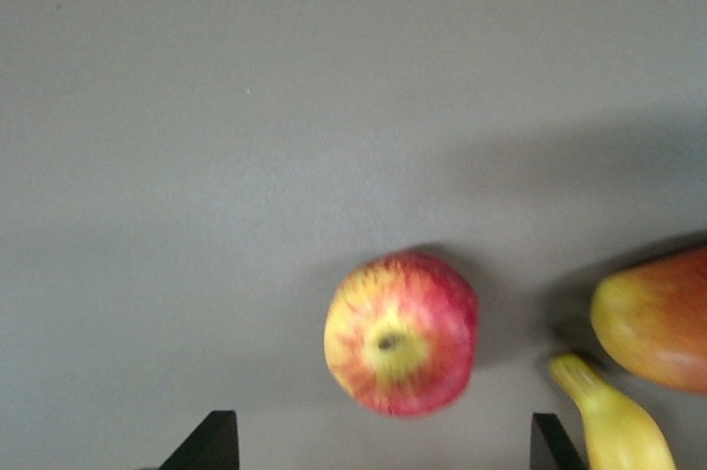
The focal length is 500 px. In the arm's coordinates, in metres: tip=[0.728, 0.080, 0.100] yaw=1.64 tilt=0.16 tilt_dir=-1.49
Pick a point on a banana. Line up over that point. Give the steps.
Banana: pixel (626, 444)
Where the gripper would land: (407, 392)
Error right in the picture ≈ 0.097 m
Error up in the picture ≈ -0.036 m
Picture right, in the arm's axes = (cos(yaw), sin(yaw)) = (cos(1.64), sin(1.64)) = (-0.069, 0.998)
Picture up, in the arm's axes = (-sin(yaw), cos(yaw)) = (-0.998, -0.069)
Move = error right × picture right + error up × picture up = 0.097 × (-0.069, 0.998) + (-0.036) × (-0.998, -0.069) = (0.029, 0.099) m
Goal = tip + move = (0.728, 0.080) + (0.029, 0.099) = (0.757, 0.179) m
Length of the move = √(0.029² + 0.099²) = 0.103 m
Lined up already (within 0.02 m)? 0.103 ≥ 0.02, so no
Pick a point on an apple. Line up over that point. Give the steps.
Apple: pixel (401, 322)
Where the gripper would land: (407, 392)
Error right in the picture ≈ -0.002 m
Error up in the picture ≈ 0.029 m
Picture right, in the arm's axes = (cos(yaw), sin(yaw)) = (cos(1.64), sin(1.64)) = (-0.069, 0.998)
Picture up, in the arm's axes = (-sin(yaw), cos(yaw)) = (-0.998, -0.069)
Move = error right × picture right + error up × picture up = -0.002 × (-0.069, 0.998) + 0.029 × (-0.998, -0.069) = (-0.029, -0.004) m
Goal = tip + move = (0.728, 0.080) + (-0.029, -0.004) = (0.699, 0.076) m
Length of the move = √((-0.029)² + (-0.004)²) = 0.029 m
Lined up already (within 0.02 m)? 0.029 ≥ 0.02, so no
